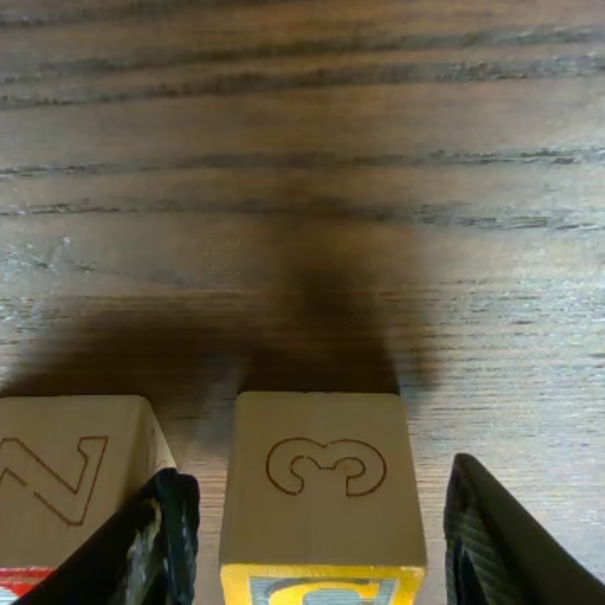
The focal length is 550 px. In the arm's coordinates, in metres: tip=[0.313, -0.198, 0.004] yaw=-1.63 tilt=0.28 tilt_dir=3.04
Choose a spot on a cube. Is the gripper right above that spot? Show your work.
Cube: pixel (321, 545)
Spot straight below the gripper: (297, 430)
Offset right in the picture ~ 0.004 m
Offset up in the picture ~ 0.012 m (as if seen from straight overhead; perspective puts the point's pixel below the landing spot)
Picture right, in the arm's axes = (cos(yaw), sin(yaw)) = (cos(-1.63), sin(-1.63)) = (-0.059, -0.998)
Picture up, in the arm's axes = (-sin(yaw), cos(yaw)) = (0.998, -0.059)
Move = offset right * picture right + offset up * picture up = 0.004 * (-0.059, -0.998) + 0.012 * (0.998, -0.059) = (0.012, -0.005) m
Target = tip + move = (0.313, -0.198) + (0.012, -0.005) = (0.325, -0.203) m
Distance to move = sqrt(0.012**2 + (-0.005)**2) = 0.013 m
Lined up (within 0.02 m)? 0.013 < 0.02, so yes
